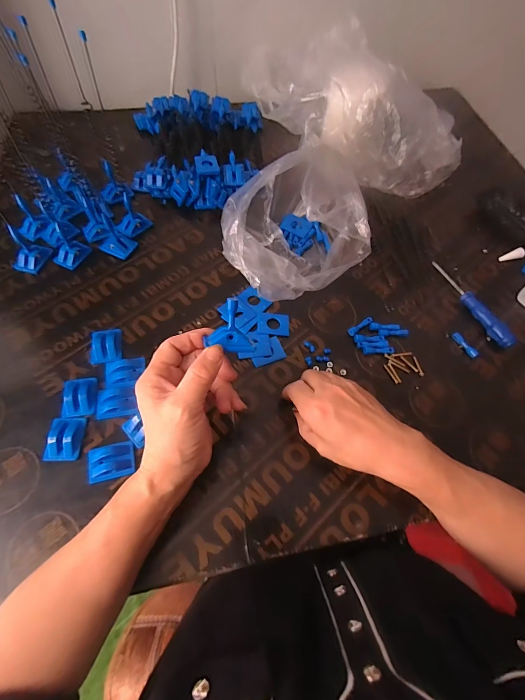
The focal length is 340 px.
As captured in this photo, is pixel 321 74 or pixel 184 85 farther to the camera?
pixel 184 85

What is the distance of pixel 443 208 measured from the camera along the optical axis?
0.56 metres

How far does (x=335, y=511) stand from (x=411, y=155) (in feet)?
1.68

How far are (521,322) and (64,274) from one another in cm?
63.4

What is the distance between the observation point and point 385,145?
1.696 feet

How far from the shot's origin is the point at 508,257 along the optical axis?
0.52m

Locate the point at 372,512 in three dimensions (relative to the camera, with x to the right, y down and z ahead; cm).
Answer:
(11.0, 16.2, 34.3)

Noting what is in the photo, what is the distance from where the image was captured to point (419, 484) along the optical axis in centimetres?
29.9

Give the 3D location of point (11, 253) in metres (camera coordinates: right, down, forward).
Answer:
(-0.359, -0.138, 0.490)

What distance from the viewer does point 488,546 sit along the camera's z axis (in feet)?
1.00

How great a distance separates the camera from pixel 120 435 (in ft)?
1.22

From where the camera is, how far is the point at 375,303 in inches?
18.55

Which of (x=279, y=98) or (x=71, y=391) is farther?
(x=279, y=98)

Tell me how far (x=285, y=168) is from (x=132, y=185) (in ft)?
0.85

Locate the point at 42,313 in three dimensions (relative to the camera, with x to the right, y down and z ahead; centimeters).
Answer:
(-28.2, -4.7, 43.9)

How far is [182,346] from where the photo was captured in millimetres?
311

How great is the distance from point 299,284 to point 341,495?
0.25 meters

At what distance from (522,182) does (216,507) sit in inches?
28.61

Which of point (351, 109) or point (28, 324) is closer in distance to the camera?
point (28, 324)

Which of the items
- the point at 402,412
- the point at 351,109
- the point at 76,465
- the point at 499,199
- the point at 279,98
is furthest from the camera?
the point at 279,98

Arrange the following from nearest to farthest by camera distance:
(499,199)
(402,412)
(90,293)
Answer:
(402,412), (90,293), (499,199)

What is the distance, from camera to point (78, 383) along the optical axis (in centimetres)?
38.7

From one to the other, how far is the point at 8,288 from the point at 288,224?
1.317 ft
